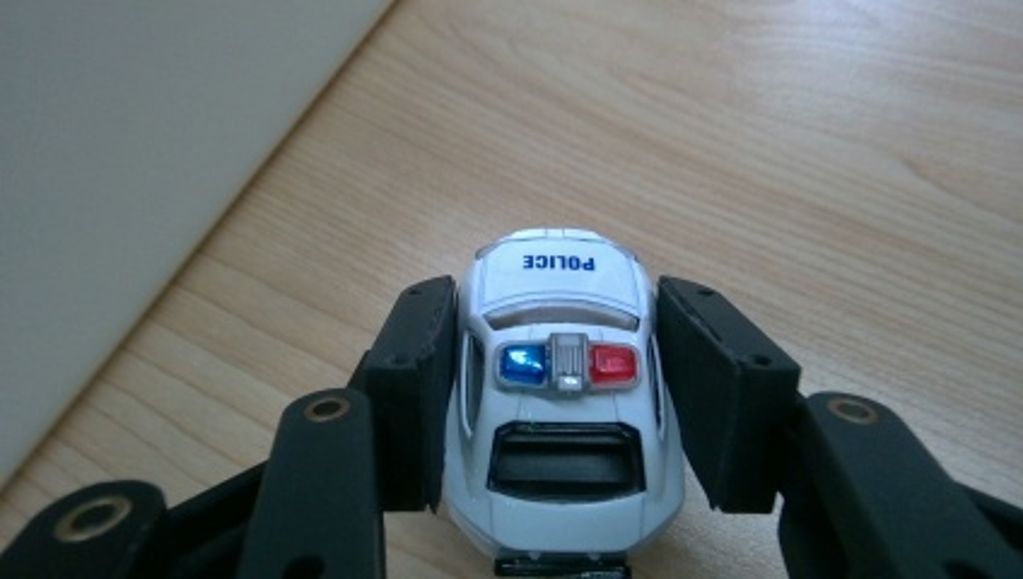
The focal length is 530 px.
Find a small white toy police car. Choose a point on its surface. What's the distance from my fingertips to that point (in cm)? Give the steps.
Where the fingertips would meet: at (552, 319), depth ~ 11.2 cm
Small white toy police car: at (563, 459), depth ~ 7.9 cm
Forward = object depth - fingertip depth = 7.9 - 11.2 = -3.3 cm
Right of the fingertips ~ -0.1 cm
Down from the fingertips ~ 1.9 cm
Distance = sqrt(forward**2 + right**2 + down**2) = sqrt((-3.3)**2 + (-0.1)**2 + 1.9**2) = 3.8 cm
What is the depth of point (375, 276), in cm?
13.6
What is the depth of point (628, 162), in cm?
14.5
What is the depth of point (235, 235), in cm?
14.4
